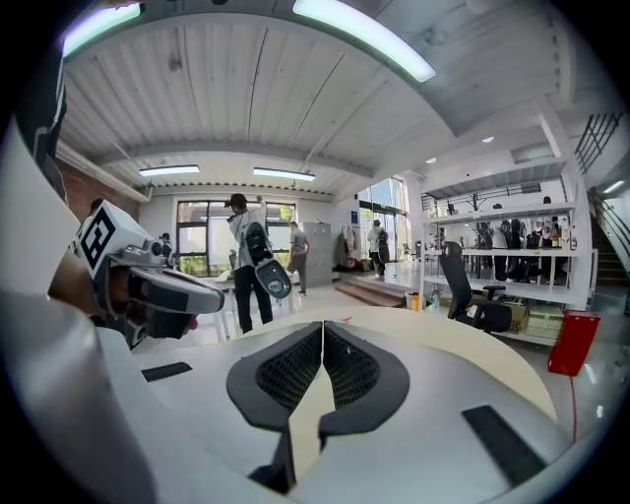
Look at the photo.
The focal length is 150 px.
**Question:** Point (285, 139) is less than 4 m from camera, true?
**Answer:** Yes

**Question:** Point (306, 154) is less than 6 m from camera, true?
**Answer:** Yes

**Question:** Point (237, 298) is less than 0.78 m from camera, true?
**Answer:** No

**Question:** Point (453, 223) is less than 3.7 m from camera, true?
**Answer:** Yes

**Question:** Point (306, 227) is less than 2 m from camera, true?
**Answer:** No

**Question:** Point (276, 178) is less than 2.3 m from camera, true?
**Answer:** No

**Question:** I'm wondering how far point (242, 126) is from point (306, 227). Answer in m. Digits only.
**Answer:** 2.76

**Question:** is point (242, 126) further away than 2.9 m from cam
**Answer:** No

